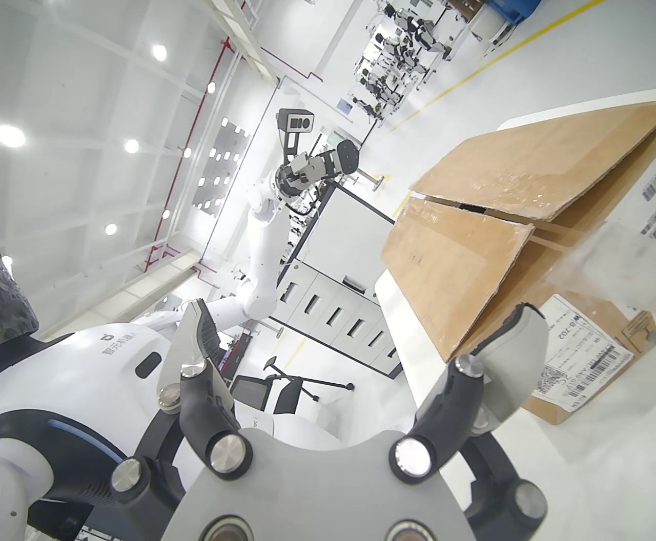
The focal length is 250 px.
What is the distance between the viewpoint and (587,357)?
201 mm

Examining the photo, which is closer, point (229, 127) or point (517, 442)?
point (517, 442)

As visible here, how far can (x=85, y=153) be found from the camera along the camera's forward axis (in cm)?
314.8

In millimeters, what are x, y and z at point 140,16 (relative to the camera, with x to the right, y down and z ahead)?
(-2349, -3287, 2819)

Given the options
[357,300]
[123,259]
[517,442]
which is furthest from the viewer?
[123,259]

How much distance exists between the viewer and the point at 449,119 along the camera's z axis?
9.158ft

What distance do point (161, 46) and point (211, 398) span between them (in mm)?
5128

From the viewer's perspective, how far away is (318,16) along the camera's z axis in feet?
13.960

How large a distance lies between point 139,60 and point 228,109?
2142 millimetres

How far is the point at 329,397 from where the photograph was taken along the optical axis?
6.830ft

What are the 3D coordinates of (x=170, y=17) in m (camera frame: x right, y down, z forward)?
(-2.171, -3.600, 3.170)

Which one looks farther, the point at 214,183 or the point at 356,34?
the point at 214,183

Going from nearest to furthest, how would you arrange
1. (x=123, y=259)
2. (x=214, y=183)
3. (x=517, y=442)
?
(x=517, y=442) < (x=123, y=259) < (x=214, y=183)

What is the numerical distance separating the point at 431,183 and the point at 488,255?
0.690ft

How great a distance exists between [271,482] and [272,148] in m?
6.097

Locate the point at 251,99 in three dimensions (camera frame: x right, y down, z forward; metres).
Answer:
(-1.522, -3.611, 5.074)

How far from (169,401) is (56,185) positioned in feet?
15.231

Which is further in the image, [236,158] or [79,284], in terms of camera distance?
[236,158]

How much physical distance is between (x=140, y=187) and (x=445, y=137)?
4.814 meters

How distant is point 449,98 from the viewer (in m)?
3.136

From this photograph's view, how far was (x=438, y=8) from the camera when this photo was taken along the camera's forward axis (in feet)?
11.434

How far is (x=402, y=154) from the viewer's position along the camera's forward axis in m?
3.715

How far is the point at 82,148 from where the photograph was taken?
10.088 feet
